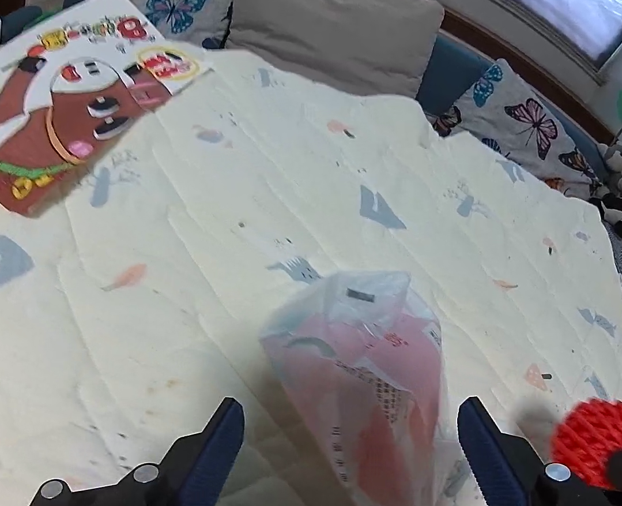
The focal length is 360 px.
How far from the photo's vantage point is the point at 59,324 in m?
0.15

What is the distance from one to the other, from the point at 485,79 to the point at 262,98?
920 millimetres

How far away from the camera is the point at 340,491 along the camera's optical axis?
144mm

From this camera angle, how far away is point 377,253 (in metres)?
0.25

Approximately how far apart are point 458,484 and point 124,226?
257 millimetres

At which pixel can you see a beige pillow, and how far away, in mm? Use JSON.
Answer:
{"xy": [332, 38], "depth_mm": 862}

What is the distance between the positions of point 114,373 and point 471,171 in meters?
0.40

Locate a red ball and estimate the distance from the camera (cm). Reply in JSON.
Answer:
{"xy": [597, 437], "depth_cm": 11.4}

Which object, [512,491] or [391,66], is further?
[391,66]

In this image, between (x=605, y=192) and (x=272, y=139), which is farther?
(x=605, y=192)

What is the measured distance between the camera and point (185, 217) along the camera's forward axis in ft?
0.73

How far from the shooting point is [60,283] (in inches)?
6.63

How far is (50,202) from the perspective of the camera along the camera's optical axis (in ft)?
0.65

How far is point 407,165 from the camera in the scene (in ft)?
1.12

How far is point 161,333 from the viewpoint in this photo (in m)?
0.17

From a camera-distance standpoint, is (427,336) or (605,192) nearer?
(427,336)

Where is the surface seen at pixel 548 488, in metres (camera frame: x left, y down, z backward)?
(-0.054, 0.052, -0.054)

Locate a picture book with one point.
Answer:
[60,109]

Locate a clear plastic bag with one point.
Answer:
(366,373)

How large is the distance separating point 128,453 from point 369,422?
111 mm

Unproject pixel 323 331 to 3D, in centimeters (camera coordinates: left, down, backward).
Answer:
(-0.5, 3.5, -15.5)
